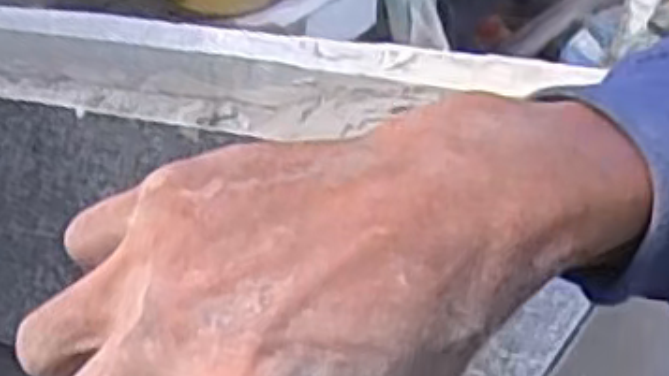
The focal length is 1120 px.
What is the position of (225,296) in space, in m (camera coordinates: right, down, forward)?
(-0.025, 0.025, 0.260)

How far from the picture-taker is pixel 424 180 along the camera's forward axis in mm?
278

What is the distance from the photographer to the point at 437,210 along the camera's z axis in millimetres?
273

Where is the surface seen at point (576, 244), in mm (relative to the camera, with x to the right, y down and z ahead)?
(60, 14, 285)

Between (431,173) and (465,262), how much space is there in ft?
0.080

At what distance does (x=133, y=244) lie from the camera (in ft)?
0.909

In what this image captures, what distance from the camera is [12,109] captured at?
0.853m

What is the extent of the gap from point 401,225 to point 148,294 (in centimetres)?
6.2

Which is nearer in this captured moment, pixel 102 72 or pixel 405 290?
pixel 405 290

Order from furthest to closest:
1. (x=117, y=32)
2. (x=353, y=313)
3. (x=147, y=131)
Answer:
(x=117, y=32) → (x=147, y=131) → (x=353, y=313)

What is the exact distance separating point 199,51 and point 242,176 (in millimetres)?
712

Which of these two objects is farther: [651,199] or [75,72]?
[75,72]

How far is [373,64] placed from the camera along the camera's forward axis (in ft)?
2.955

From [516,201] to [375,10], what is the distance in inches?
93.28

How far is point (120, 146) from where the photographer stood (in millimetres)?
803

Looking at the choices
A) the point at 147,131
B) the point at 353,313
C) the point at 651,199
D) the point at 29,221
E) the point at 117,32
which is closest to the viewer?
the point at 353,313

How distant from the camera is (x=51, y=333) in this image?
0.285 m

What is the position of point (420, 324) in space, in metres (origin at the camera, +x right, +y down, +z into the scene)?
(0.020, 0.032, 0.266)

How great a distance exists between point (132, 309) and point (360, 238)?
0.189 ft

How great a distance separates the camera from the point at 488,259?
27.3 centimetres

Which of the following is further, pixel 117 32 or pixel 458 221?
pixel 117 32

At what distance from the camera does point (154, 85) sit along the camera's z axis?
1020mm

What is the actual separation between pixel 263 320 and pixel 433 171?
2.33 inches
